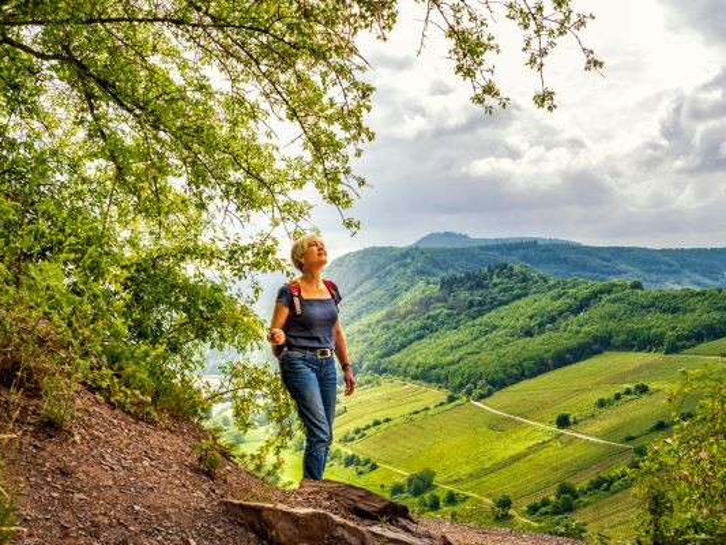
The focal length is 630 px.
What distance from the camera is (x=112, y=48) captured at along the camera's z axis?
27.1 ft

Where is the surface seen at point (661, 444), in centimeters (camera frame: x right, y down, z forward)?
(494, 286, 1043)

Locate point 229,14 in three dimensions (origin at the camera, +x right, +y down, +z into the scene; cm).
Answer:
(-159, -307, 759)

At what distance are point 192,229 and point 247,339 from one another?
186 cm

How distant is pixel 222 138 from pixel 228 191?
2.53ft

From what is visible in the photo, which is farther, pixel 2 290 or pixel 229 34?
pixel 229 34

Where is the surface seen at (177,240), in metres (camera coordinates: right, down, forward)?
(-2.63, -0.45, 9.07)

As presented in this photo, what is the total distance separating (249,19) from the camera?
7.56 m

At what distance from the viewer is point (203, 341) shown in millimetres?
8870

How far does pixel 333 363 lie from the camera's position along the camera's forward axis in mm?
6679

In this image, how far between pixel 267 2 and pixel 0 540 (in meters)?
6.23

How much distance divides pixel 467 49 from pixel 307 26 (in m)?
1.76

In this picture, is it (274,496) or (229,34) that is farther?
(229,34)

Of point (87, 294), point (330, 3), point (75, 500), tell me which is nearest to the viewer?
point (75, 500)

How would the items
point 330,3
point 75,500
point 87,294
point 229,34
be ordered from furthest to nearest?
point 229,34 > point 330,3 > point 87,294 > point 75,500

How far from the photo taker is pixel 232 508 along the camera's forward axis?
532 cm

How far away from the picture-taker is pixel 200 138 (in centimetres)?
838

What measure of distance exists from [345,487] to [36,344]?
324cm

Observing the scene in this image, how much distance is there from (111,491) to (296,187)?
5.52m

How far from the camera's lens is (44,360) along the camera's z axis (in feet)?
18.8

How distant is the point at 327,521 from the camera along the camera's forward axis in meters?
5.22

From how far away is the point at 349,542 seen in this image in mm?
5159

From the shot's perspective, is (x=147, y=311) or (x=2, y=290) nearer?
(x=2, y=290)
